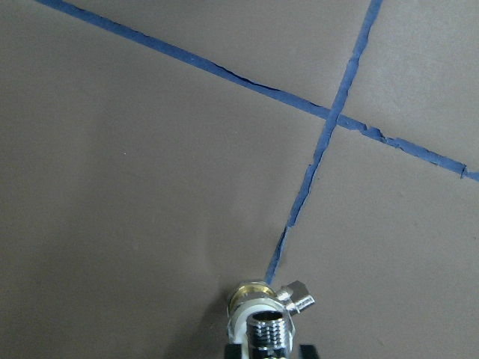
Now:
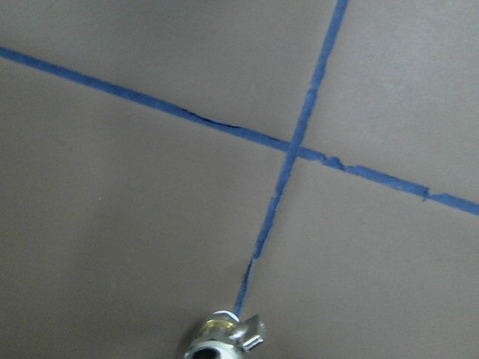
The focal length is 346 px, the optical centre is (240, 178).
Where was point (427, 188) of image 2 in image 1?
[465, 166]
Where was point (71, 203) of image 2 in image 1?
[91, 158]
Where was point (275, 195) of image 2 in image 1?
[312, 162]
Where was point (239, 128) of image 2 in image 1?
[278, 91]
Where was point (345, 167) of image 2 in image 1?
[385, 139]
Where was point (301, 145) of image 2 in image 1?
[342, 113]
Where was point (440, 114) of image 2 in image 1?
out of view
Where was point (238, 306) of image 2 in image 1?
[269, 275]
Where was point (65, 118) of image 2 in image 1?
[91, 66]
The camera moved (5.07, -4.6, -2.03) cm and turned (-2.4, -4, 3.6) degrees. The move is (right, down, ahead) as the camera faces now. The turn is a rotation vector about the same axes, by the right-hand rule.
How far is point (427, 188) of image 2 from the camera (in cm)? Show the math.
Same point in image 1: (465, 166)
Lens distortion: small
Corrected for the turn = (465, 166) rotated by (2.4, 4, -3.6) degrees = (500, 135)
Disparity in x = 500 - 427 = 73 px
Pixels from centre = 500 - 240 = 260 px
Depth = (focal length · move right - pixels from centre · move ahead) / disparity = (346 · 5.07 - 260 · (-2.03)) / 73 = (1754.22 - (-527.8)) / 73 = 2282.02 / 73 = 31.3 cm
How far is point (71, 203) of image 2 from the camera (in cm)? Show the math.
Same point in image 1: (91, 158)
Lens distortion: small
Corrected for the turn = (91, 158) rotated by (2.4, 4, -3.6) degrees = (117, 153)
Disparity in y = 153 - 203 = -50 px
Pixels from centre = 153 - 178 = -25 px
Depth = (focal length · move down - pixels from centre · move ahead) / disparity = (346 · (-4.6) - (-25) · (-2.03)) / (-50) = (-1591.6 - 50.75) / (-50) = -1642.35 / (-50) = 32.8 cm
